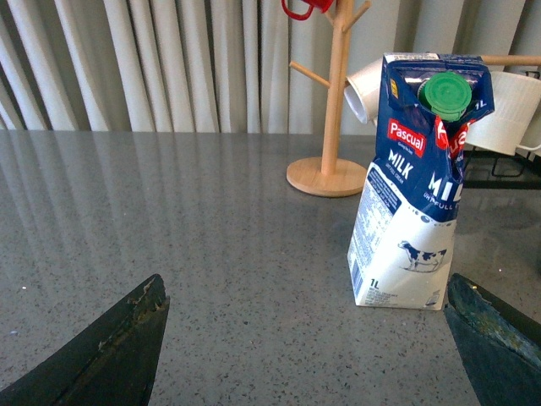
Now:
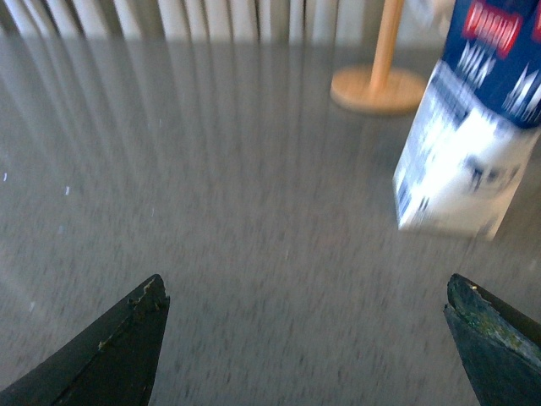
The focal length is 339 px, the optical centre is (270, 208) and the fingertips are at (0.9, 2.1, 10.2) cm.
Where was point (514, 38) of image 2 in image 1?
[423, 148]
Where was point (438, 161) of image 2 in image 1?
[380, 245]
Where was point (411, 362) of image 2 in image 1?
out of view
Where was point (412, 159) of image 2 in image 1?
[359, 243]
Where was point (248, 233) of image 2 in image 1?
[212, 320]
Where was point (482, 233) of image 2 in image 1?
[429, 307]
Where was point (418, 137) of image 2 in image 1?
[362, 224]
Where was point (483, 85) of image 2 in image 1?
[407, 182]
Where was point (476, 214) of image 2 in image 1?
[420, 290]
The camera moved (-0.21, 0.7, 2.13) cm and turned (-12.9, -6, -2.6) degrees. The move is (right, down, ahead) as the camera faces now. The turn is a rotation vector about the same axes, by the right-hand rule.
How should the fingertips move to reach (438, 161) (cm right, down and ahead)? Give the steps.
Same point in image 1: (380, 245)
Lens distortion: small, but there's too little parallax to triangulate reliably
Depth ≈ 22.9 cm
Right of the camera = (x - centre x) · depth / focal length = (438 - 270) · 22.9 / 339 = 11.3 cm
Down from the camera = (y - centre y) · depth / focal length = (161 - 208) · 22.9 / 339 = -3.2 cm
From the fingertips = (right, down, depth) - fingertips = (11.3, -3.2, 22.9) - (0.9, 2.1, 10.2) = (10.4, -5.3, 12.7) cm
Between the fingers? no
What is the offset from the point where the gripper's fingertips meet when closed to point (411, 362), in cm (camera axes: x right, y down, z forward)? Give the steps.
Same point in image 1: out of view, so can't triangulate
Depth ≈ 20.0 cm
Right of the camera = (x - centre x) · depth / focal length = (411 - 270) · 20.0 / 339 = 8.3 cm
Down from the camera = (y - centre y) · depth / focal length = (362 - 208) · 20.0 / 339 = 9.1 cm
From the fingertips = (right, down, depth) - fingertips = (8.3, 9.1, 20.0) - (0.9, 2.1, 10.2) = (7.4, 7.0, 9.8) cm
Between the fingers? no
